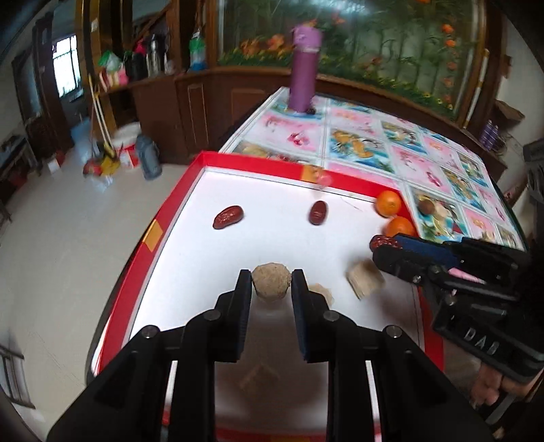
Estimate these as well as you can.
In the depth comparison of the spot at pixel (226, 109) and the spot at pixel (241, 80), the closer one is the spot at pixel (241, 80).
In the depth comparison of the spot at pixel (253, 331) and the spot at pixel (250, 78), the closer one is the spot at pixel (253, 331).
In the depth comparison of the spot at pixel (256, 164) and the spot at pixel (168, 174), the closer one is the spot at pixel (256, 164).
The camera is separated from the spot at pixel (175, 70) by 1036 mm.
